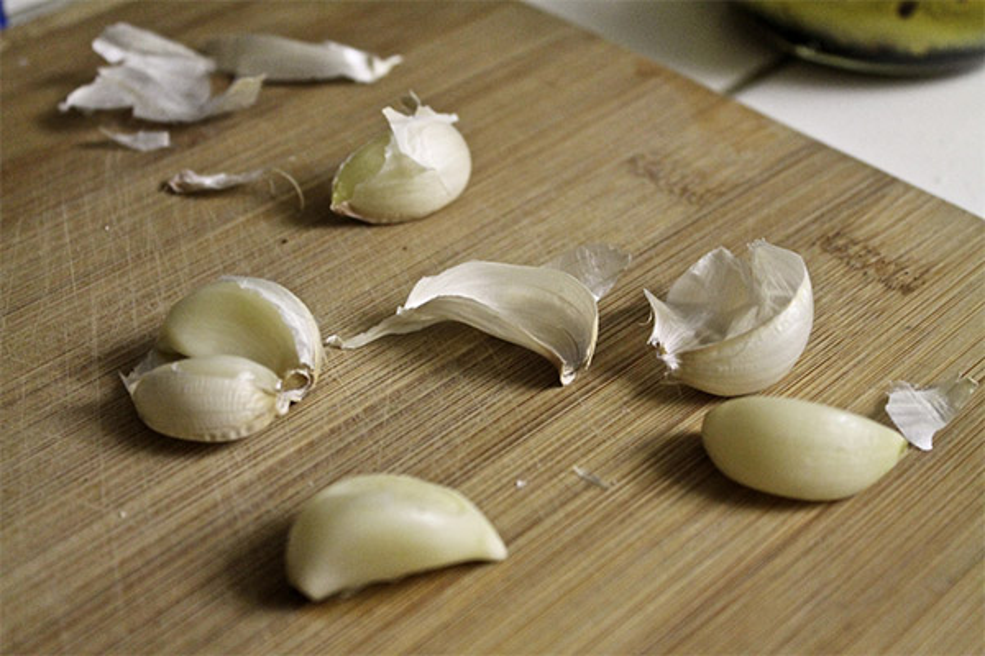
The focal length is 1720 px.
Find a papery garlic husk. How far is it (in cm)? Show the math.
Pixel: (511, 307)
Edges: (327, 340), (596, 304)
Apparent size = √((596 - 327)² + (340 - 304)²) = 271 px
Real size ≈ 4.0 cm
Distance from the camera = focal length × real size / apparent size = 1720 × 4.0 / 271 = 25.4 cm
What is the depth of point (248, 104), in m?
0.306
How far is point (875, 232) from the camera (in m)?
0.272
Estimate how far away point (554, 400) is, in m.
0.245
